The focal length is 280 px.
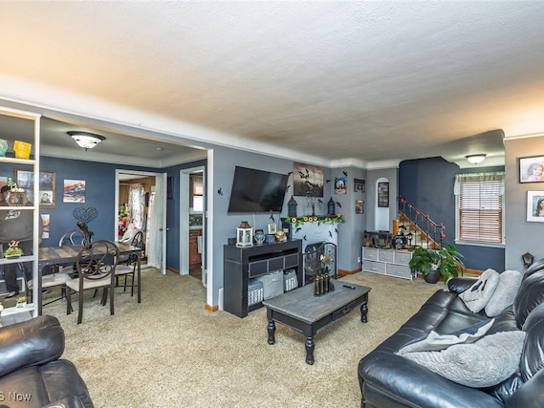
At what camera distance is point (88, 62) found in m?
1.97

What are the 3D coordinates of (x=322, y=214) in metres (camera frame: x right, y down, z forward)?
(1.04, 0.22, 5.65)

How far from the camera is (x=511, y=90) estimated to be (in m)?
2.21

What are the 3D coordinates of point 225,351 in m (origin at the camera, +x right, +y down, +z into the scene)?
(-0.43, 1.38, 2.63)

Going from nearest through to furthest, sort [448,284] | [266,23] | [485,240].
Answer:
1. [266,23]
2. [448,284]
3. [485,240]

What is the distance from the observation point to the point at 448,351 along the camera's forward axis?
1.30 meters

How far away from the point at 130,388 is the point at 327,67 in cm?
276

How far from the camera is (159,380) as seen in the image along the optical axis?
2219mm

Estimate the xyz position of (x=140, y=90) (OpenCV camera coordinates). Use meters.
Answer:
(-1.12, -0.97, 2.42)

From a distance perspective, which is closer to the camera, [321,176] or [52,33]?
[52,33]

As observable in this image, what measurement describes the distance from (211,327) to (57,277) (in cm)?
211

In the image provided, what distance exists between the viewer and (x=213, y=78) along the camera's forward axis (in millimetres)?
2163

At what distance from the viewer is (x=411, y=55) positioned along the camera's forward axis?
69.2 inches

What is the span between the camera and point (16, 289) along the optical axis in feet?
13.5

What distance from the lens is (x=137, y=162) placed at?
5.50 m

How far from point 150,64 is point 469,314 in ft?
10.6

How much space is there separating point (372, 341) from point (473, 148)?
11.7 ft

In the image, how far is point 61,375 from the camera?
153 cm

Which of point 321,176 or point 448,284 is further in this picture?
point 321,176

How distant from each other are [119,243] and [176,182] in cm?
148

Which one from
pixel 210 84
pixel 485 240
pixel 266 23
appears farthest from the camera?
pixel 485 240

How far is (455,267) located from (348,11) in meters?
4.76
